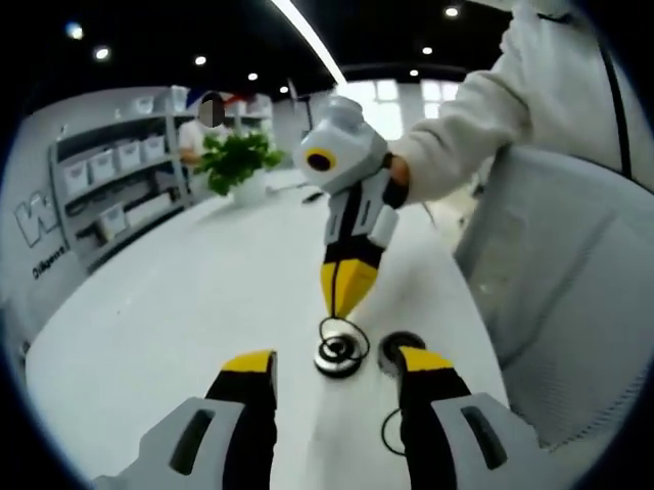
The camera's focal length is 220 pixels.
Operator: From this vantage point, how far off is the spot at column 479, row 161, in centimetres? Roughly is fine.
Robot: About 23 centimetres.
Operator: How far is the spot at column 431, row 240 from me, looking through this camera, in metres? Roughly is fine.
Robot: About 0.35 metres.
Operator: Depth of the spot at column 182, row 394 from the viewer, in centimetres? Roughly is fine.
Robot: About 14 centimetres.
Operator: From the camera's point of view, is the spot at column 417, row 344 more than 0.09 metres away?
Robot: Yep.
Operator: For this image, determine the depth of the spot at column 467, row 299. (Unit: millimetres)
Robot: About 217 millimetres.
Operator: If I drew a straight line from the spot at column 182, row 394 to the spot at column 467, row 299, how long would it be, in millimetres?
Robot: About 333 millimetres.
